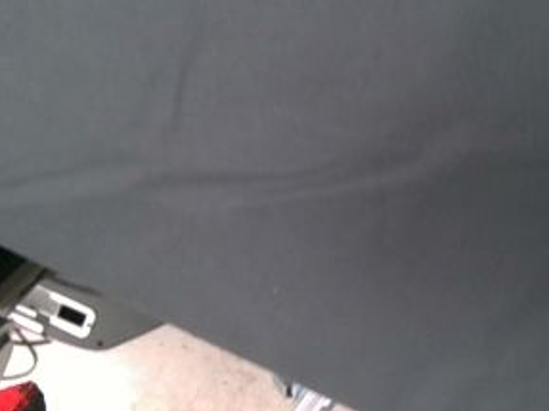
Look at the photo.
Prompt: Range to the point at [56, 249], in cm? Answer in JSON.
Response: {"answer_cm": 28.6}

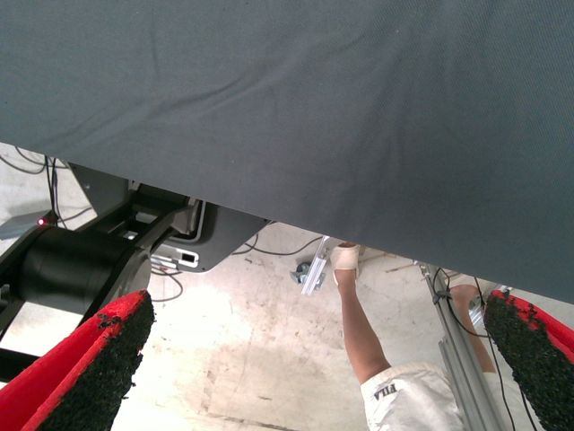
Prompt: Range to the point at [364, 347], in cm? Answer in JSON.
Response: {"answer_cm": 105.5}

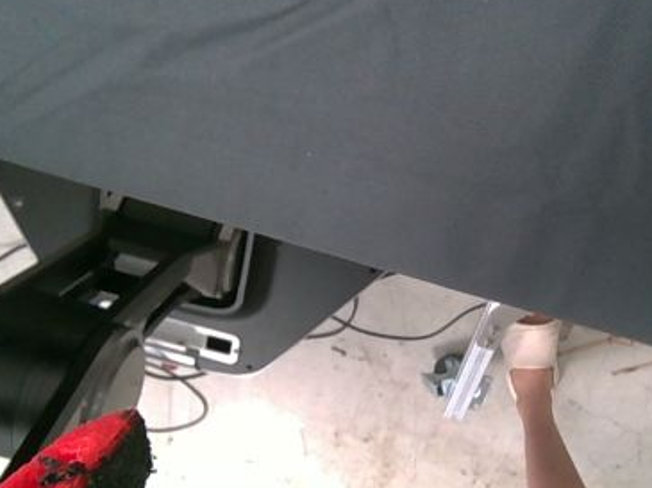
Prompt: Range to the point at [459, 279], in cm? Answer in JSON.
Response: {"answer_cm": 26.7}

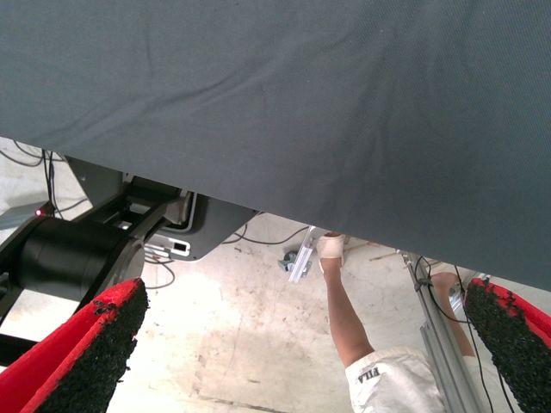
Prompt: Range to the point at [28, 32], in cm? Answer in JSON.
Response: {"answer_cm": 20.8}

